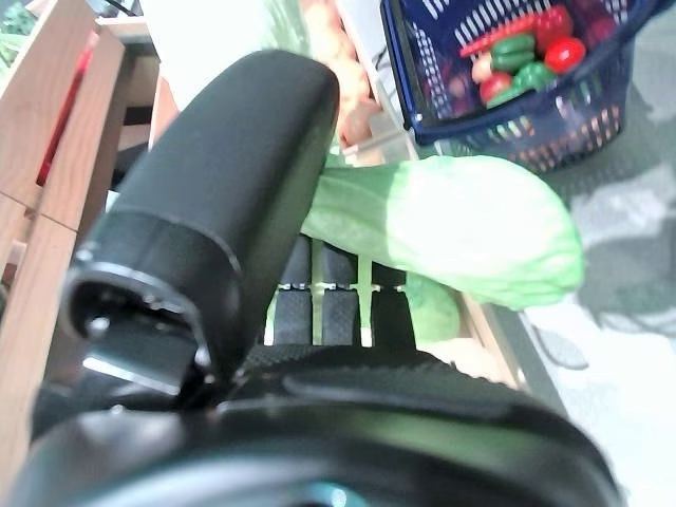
Operator: depth from camera for the surface at <601, 317>
[A] 54.0 centimetres
[B] 192.1 centimetres
[C] 101.9 centimetres
[D] 362.2 centimetres
Robot: [A] 54.0 centimetres
Operator: How far away does the cabbage at <464, 227> sit from the point where this was shot?
[A] 4.5 centimetres
[B] 16.3 centimetres
[C] 31.0 centimetres
[D] 8.6 centimetres
Robot: [D] 8.6 centimetres
Operator: Seen from the camera, which is farther off, the surface at <129, 29> or the surface at <377, 172>?
[A] the surface at <129, 29>
[B] the surface at <377, 172>
Robot: [A] the surface at <129, 29>
Operator: How far into the scene is the surface at <537, 252>, counting from the camera?
[A] 8.1 centimetres
[B] 5.1 centimetres
[C] 12.8 centimetres
Robot: [A] 8.1 centimetres
Operator: camera to the surface at <400, 130> longer than camera to the surface at <496, 255>?
[A] Yes
[B] No
Robot: [A] Yes
